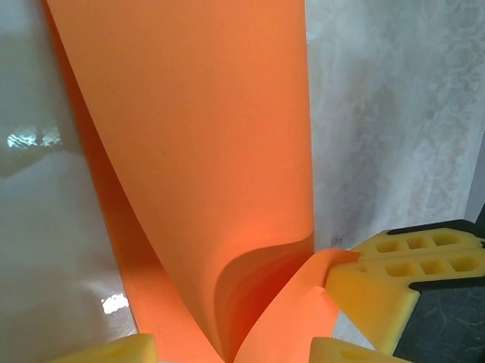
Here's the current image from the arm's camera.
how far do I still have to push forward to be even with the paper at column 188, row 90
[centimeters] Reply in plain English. The axial distance from the jaws to the paper at column 188, row 90 is 3.3 centimeters.
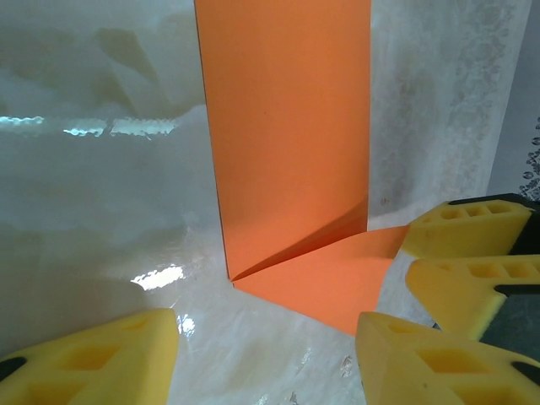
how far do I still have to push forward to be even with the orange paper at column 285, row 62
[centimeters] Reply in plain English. The axial distance from the jaws to the orange paper at column 285, row 62 is 5.5 centimeters.
